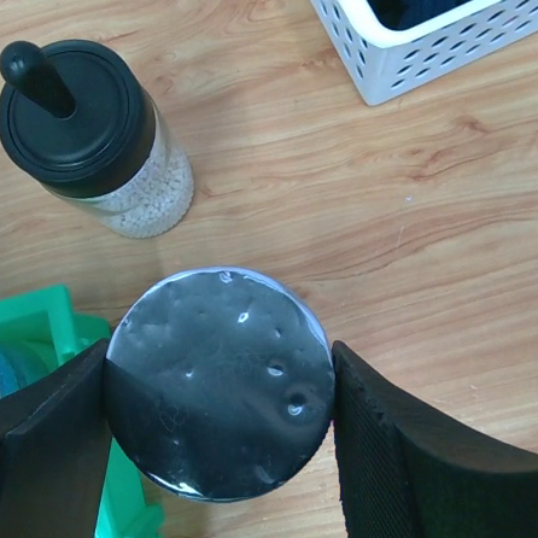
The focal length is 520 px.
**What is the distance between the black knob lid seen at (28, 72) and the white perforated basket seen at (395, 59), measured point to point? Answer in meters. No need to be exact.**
0.17 metres.

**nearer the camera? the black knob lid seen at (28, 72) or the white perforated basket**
The black knob lid.

